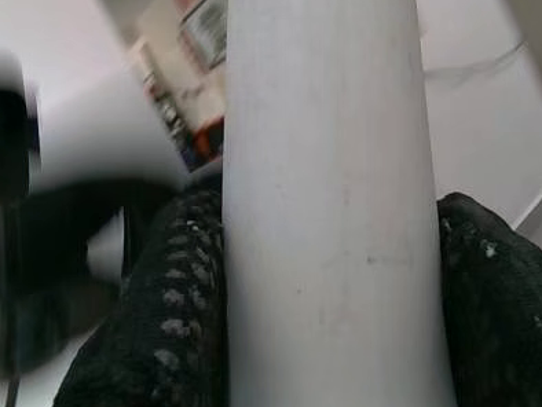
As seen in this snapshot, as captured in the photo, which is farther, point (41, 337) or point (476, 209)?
point (41, 337)

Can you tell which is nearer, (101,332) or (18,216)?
(101,332)

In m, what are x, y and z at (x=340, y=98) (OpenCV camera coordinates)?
(0.010, -0.014, 0.075)

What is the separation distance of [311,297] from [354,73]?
0.102ft

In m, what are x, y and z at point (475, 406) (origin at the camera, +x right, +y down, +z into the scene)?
(0.026, 0.026, 0.071)

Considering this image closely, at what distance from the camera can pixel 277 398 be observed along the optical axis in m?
0.07

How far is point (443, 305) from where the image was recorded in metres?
0.08

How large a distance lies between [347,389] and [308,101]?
0.04 m

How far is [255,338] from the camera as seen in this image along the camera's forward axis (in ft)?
0.25

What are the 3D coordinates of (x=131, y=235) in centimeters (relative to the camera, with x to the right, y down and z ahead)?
(-4.2, 1.0, 16.9)

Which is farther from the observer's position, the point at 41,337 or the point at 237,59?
the point at 41,337

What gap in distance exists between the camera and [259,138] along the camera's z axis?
79 millimetres

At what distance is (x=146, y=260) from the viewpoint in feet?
0.24

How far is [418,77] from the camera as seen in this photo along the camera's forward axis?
0.08 m

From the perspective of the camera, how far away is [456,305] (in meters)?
0.07

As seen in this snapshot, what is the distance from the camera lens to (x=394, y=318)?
7.4 centimetres

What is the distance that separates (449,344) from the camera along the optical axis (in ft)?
0.25

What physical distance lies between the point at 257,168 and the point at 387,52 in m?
0.02

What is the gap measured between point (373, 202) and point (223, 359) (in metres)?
0.03

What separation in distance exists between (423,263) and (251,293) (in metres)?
0.02
